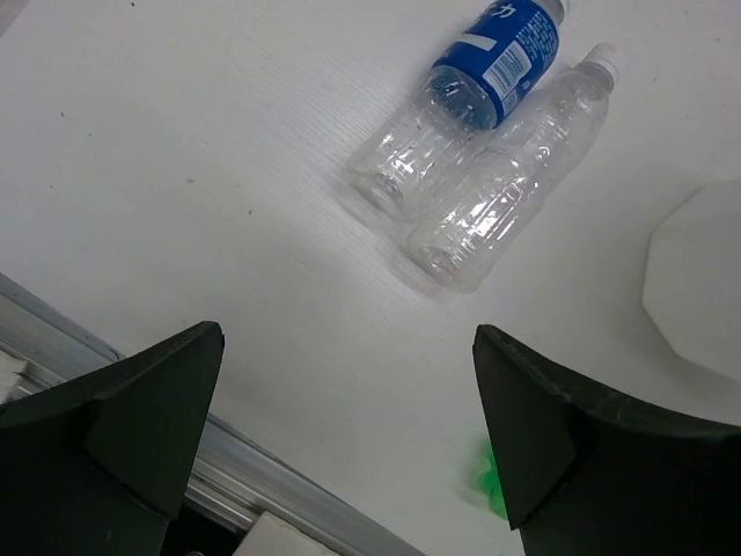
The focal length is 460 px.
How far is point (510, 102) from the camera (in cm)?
30.7
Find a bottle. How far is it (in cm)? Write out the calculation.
Pixel: (418, 155)
Edges: (433, 68), (497, 125)
Span in pixels = √((497 - 433)² + (125 - 68)²) = 86 px
True span ≈ 6.0 cm
Distance from the camera = focal length · true span / span in pixels = 460 · 6.0 / 86 = 32.1 cm
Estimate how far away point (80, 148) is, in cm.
31.9
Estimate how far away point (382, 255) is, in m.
0.356
